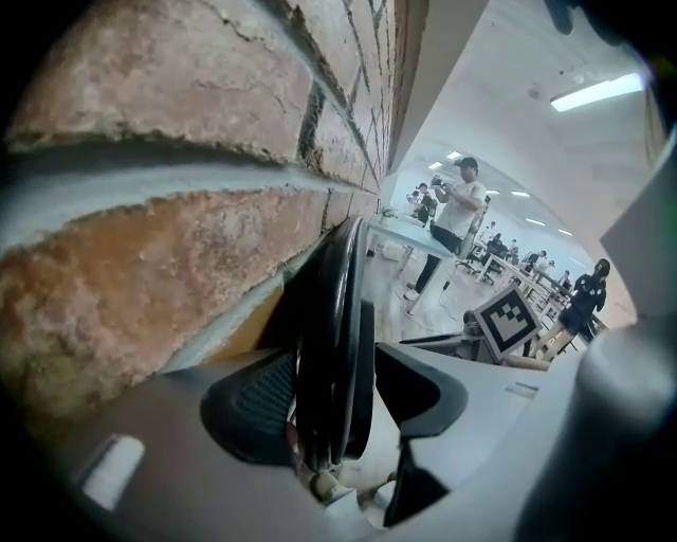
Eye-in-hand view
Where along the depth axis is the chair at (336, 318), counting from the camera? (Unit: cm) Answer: The camera is 10.3 cm from the chair at (336, 318).
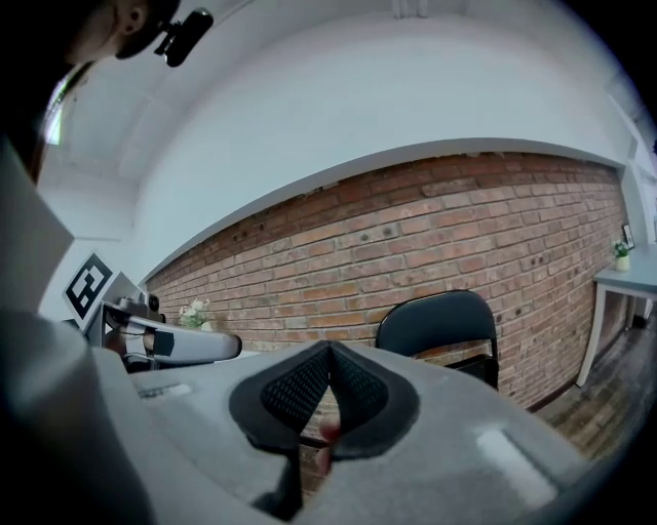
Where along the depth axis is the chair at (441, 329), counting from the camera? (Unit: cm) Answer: The camera is 42.6 cm from the chair at (441, 329).
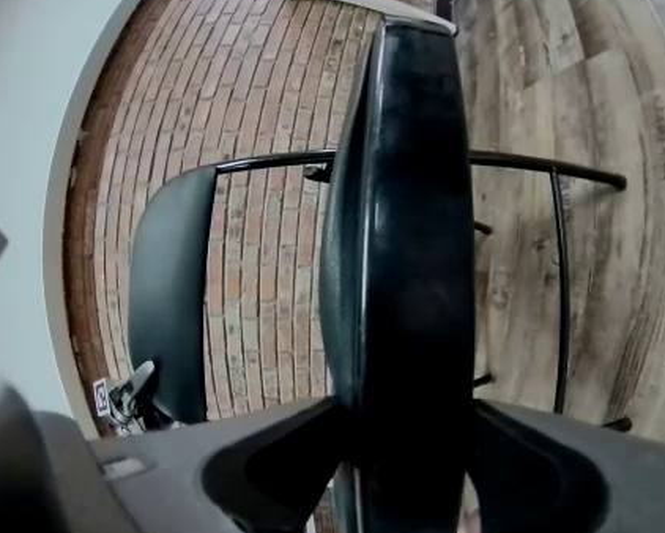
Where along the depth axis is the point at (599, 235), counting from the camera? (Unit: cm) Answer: The camera is 26.0 cm from the point at (599, 235).
